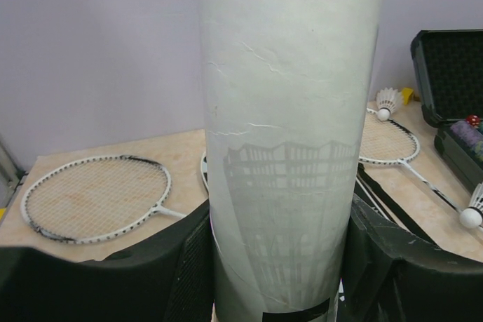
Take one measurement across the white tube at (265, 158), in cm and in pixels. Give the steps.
True span ≈ 4.7 cm
Opposite edges: (207, 158), (357, 158)
Apparent span = 357 - 207 = 150 px
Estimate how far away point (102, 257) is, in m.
0.405
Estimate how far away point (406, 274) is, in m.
0.064
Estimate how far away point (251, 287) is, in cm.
9.9
